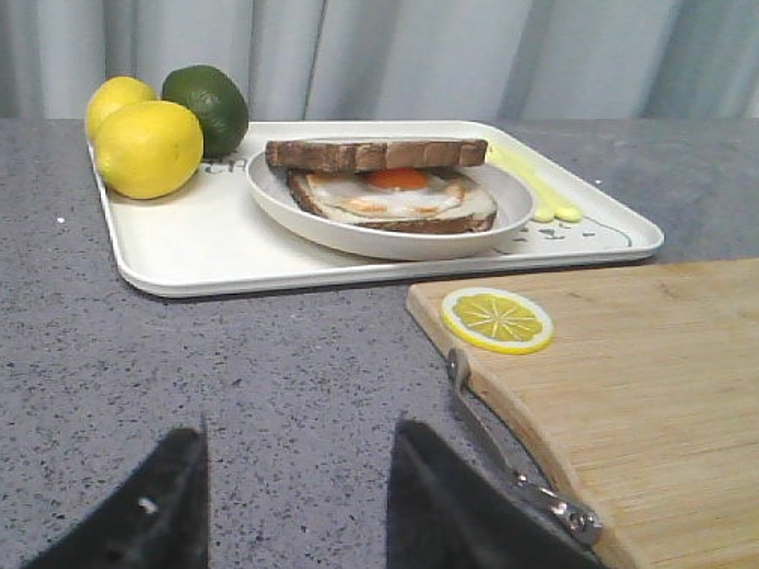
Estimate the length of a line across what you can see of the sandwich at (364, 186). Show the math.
True size ≈ 14.0 cm
Opposite edges: (286, 186), (481, 186)
Size in the image = 481 - 286 = 195 px
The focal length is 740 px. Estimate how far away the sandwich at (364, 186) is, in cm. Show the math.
Distance from the camera = focal length * true size / size in the image = 740 * 14.0 / 195 = 53.1 cm
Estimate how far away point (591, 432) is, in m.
0.320
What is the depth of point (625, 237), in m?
0.539
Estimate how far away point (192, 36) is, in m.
0.653
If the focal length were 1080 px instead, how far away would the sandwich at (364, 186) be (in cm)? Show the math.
Distance from the camera = focal length * true size / size in the image = 1080 * 14.0 / 195 = 77.5 cm
